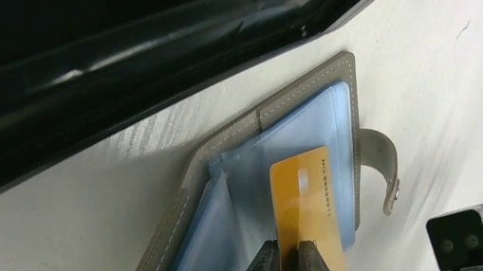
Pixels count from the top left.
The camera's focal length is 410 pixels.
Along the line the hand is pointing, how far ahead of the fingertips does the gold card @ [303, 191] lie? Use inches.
around 0.6 inches
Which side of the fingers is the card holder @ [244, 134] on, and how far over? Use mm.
left by 15 millimetres
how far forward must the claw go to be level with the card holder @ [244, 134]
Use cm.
around 2.7 centimetres
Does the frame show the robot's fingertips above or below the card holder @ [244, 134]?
below
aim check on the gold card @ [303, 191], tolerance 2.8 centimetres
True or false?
true
